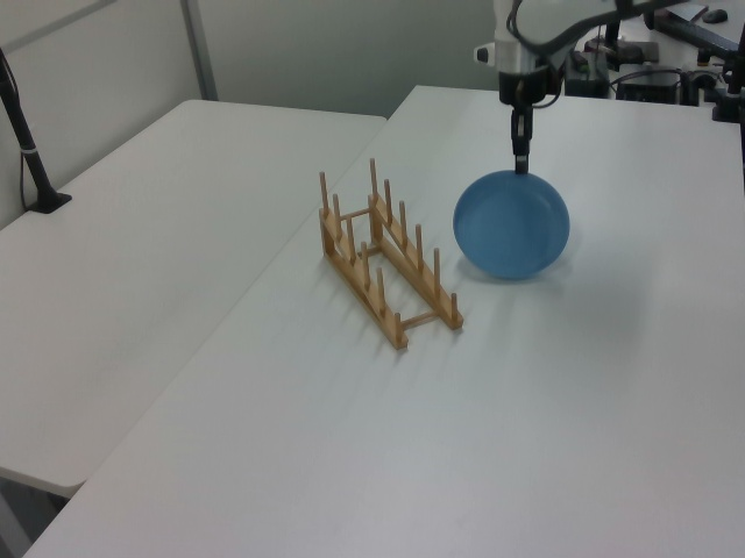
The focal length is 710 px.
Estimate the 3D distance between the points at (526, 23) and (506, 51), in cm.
13.5
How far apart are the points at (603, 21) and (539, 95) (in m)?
0.222
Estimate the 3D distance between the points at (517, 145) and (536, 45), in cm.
21.4
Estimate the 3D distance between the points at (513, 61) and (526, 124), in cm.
10.8
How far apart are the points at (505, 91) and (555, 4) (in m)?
0.217
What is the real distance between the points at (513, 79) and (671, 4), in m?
0.288
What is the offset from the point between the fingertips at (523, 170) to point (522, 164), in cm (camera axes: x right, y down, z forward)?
-0.7, -0.7, -2.1
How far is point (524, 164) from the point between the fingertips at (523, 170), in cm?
2.3
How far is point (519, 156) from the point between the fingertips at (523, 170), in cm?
3.7
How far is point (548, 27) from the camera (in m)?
0.958
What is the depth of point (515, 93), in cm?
114.0
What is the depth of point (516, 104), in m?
1.148
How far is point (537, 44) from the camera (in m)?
0.984
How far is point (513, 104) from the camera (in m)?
1.150
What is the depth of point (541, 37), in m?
0.971
